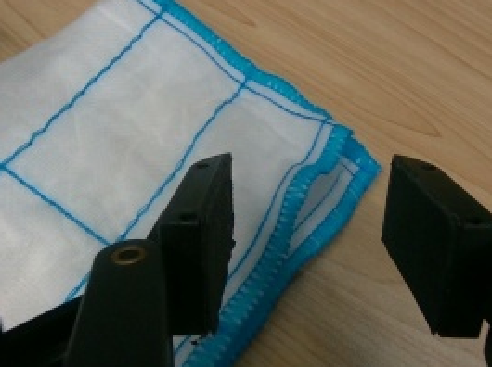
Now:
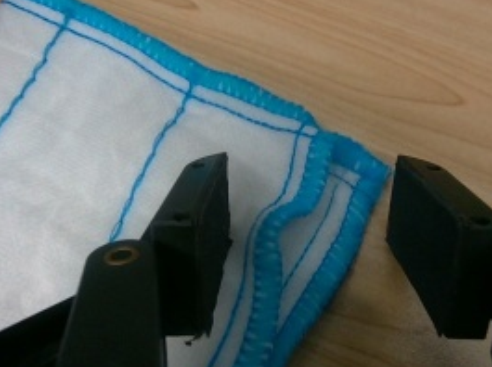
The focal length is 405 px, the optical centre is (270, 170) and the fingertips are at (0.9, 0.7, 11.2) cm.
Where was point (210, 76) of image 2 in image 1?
[262, 76]
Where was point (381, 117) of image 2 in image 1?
[380, 133]
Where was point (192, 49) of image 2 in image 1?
[249, 55]
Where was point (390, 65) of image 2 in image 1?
[392, 99]
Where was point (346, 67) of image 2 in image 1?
[360, 93]
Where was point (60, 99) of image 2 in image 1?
[147, 66]
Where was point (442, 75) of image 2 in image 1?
[428, 113]
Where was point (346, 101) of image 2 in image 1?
[356, 116]
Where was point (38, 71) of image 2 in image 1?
[134, 42]
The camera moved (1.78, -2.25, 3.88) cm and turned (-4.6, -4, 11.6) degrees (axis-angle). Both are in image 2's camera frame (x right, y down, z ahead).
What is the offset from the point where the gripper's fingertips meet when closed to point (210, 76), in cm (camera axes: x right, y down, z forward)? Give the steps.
Same point in image 1: (262, 76)
Lens distortion: small
With the camera's turn undone = (262, 76) rotated by (4.6, 4, -11.6) degrees = (268, 42)
Parallax in x = 268 - 210 = 58 px
Pixels from centre = 268 - 270 = -2 px
Depth = (focal length * move right - pixels from centre * move ahead) / parallax = (405 * 1.78 - (-2) * 3.88) / 58 = (720.9 - (-7.76)) / 58 = 728.66 / 58 = 12.6 cm
Right of the camera = (x - centre x) * depth / focal length = (210 - 270) * 12.6 / 405 = -1.9 cm
Down from the camera = (y - centre y) * depth / focal length = (76 - 170) * 12.6 / 405 = -2.9 cm
Offset = (right, down, depth) - fingertips = (-1.9, -2.9, 12.6) - (0.9, 0.7, 11.2) = (-2.8, -3.6, 1.4) cm
If I closed now, would that point be between the fingertips? no
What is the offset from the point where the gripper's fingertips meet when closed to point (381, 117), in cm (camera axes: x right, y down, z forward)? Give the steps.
Same point in image 1: (380, 133)
Lens distortion: small
With the camera's turn undone = (380, 133) rotated by (4.6, 4, -11.6) degrees = (399, 74)
Parallax in y = 74 - 117 = -43 px
Pixels from centre = 74 - 170 = -96 px
Depth = (focal length * move down - pixels from centre * move ahead) / parallax = (405 * (-2.25) - (-96) * 3.88) / (-43) = (-911.25 - (-372.48)) / (-43) = -538.77 / (-43) = 12.5 cm
Right of the camera = (x - centre x) * depth / focal length = (381 - 270) * 12.5 / 405 = 3.4 cm
Down from the camera = (y - centre y) * depth / focal length = (117 - 170) * 12.5 / 405 = -1.6 cm
Offset = (right, down, depth) - fingertips = (3.4, -1.6, 12.5) - (0.9, 0.7, 11.2) = (2.5, -2.3, 1.3) cm
If I closed now, would that point be between the fingertips? no
